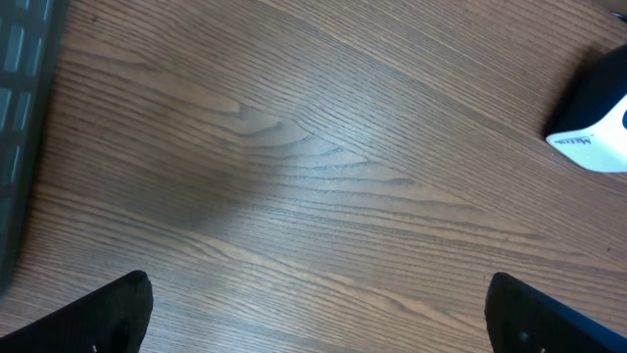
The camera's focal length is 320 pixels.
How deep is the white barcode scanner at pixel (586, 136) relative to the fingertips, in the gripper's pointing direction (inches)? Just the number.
8.9
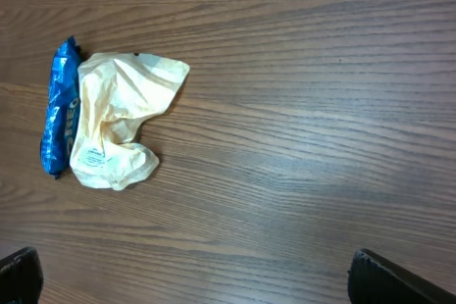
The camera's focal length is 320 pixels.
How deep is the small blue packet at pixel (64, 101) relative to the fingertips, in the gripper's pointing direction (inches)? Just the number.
13.1
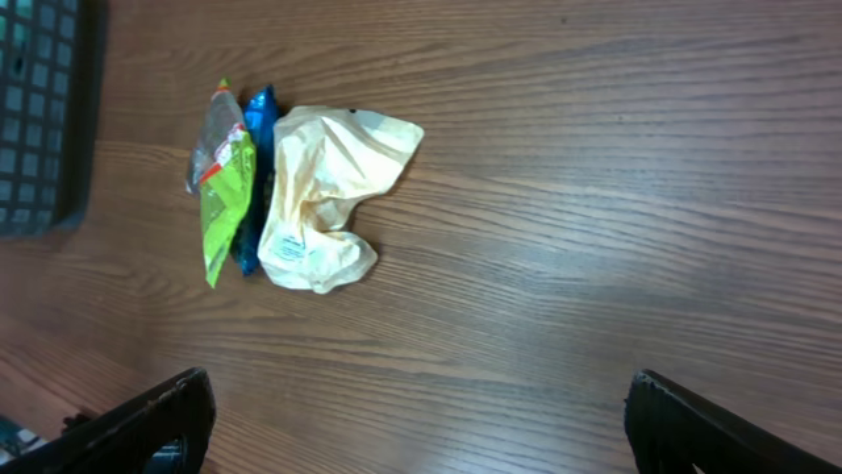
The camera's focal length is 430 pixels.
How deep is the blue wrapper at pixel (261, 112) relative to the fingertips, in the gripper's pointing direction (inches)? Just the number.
14.1
